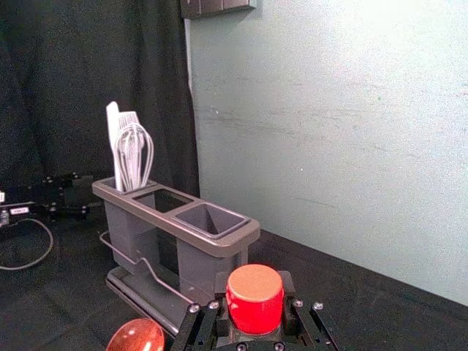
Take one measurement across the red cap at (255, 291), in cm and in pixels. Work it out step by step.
Actual size ≈ 3.0 cm
Edges: (255, 265), (255, 333)
Size in the image = 333 − 265 = 68 px
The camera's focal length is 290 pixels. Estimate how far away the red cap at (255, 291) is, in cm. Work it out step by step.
Distance = focal length × actual size ÷ size in the image = 290 × 3.0 ÷ 68 = 12.8 cm
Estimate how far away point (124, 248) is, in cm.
37.9
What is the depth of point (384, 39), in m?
0.624
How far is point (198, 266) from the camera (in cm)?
27.9
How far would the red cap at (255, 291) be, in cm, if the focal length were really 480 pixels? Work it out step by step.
Distance = focal length × actual size ÷ size in the image = 480 × 3.0 ÷ 68 = 21.2 cm
